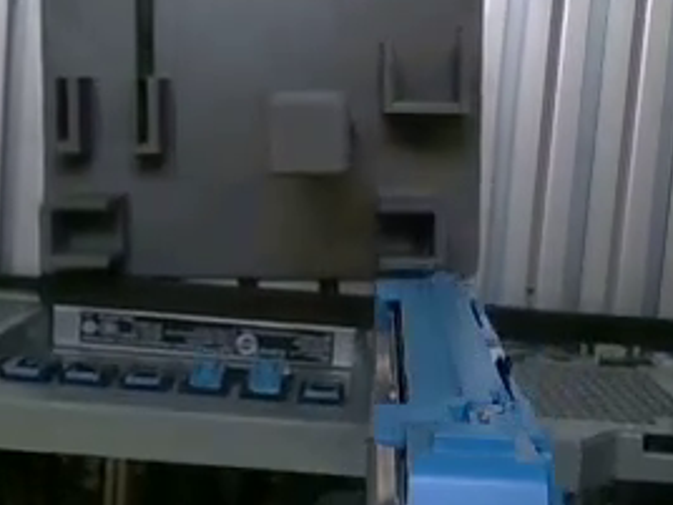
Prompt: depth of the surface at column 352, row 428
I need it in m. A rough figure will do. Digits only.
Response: 0.32

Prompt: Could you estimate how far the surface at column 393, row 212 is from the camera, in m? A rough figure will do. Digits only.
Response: 0.44

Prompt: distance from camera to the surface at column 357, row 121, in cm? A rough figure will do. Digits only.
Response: 46

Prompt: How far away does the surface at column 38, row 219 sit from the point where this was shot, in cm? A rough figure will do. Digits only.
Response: 48

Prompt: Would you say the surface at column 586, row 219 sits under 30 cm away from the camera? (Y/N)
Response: N

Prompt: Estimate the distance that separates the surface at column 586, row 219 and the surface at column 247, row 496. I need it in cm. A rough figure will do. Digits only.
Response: 21

